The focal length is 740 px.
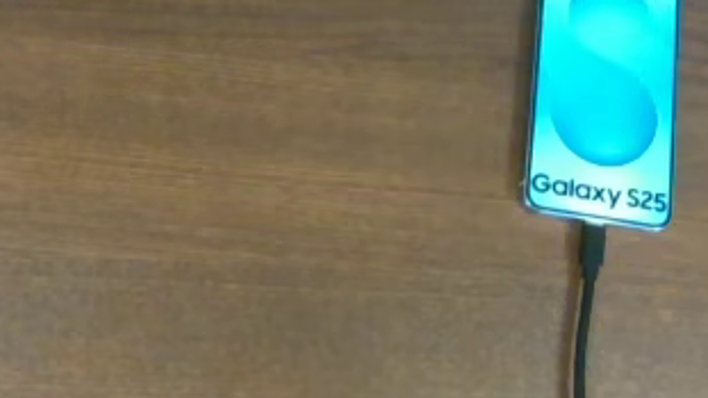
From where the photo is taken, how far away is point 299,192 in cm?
32.4

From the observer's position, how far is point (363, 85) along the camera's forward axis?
341 mm

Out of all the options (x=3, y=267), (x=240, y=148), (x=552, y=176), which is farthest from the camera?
(x=552, y=176)

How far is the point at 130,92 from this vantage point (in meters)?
0.318

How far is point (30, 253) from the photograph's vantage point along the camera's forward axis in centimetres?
29.4

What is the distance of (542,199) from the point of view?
1.121 feet

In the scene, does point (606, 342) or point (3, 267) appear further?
point (606, 342)

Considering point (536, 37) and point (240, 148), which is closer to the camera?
point (240, 148)

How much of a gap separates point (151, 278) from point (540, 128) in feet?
0.614

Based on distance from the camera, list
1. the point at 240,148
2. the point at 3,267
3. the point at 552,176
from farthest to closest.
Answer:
the point at 552,176 > the point at 240,148 > the point at 3,267

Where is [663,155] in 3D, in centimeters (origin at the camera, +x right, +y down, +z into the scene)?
(14.1, -2.0, 35.8)

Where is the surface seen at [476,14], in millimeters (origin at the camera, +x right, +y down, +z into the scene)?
(57, -87, 362)

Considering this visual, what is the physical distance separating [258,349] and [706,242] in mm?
215

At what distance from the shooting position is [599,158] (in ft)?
1.153

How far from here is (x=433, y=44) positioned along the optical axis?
0.354 m

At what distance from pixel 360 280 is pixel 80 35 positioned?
16.4cm

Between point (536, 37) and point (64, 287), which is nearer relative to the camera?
point (64, 287)

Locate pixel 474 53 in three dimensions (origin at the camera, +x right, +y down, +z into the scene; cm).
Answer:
(5.5, -6.8, 35.7)

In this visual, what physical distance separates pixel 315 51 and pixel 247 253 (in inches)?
3.88

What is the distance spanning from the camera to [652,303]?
34.8 cm

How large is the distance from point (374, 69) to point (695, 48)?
0.534ft

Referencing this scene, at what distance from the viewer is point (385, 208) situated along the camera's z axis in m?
0.331

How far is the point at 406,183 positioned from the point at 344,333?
73mm
